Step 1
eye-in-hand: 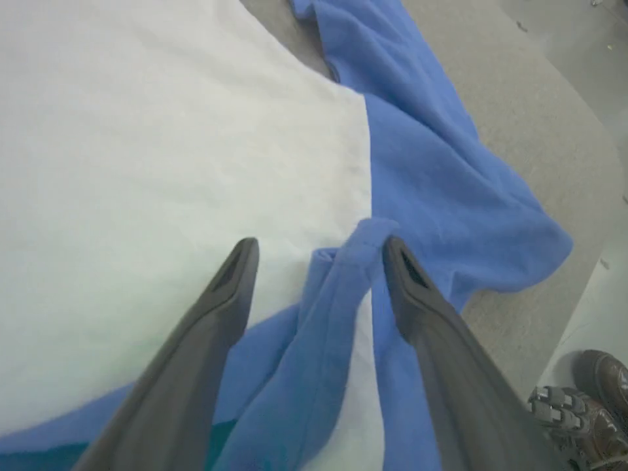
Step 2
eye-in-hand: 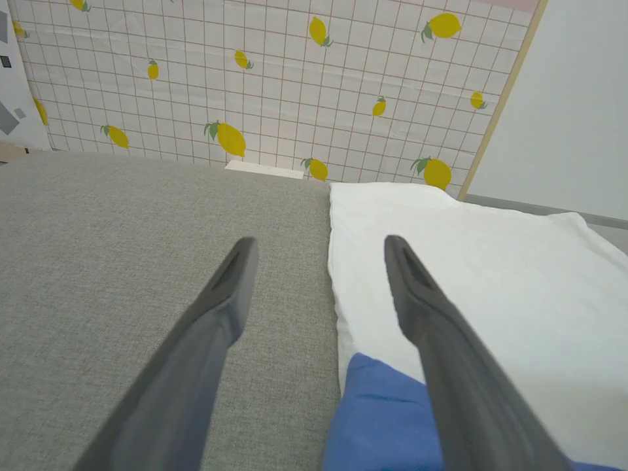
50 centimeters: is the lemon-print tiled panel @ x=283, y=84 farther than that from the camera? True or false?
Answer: True
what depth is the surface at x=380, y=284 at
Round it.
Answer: Around 26 centimeters
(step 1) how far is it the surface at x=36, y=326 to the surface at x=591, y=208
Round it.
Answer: Around 37 centimeters
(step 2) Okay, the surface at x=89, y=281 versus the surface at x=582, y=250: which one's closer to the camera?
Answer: The surface at x=89, y=281
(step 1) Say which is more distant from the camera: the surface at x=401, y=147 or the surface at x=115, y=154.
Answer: The surface at x=401, y=147
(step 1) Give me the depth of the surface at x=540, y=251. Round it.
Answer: Around 18 centimeters
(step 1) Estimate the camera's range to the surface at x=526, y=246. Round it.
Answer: Around 17 centimeters
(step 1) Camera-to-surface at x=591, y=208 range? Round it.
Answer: Around 26 centimeters
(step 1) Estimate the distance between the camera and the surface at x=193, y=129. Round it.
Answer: Around 15 centimeters
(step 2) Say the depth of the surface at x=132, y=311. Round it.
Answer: Around 21 centimeters
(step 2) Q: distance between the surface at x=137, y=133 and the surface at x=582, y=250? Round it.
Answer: Around 103 centimeters
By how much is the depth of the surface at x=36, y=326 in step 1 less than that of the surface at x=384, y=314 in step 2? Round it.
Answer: 13 centimeters
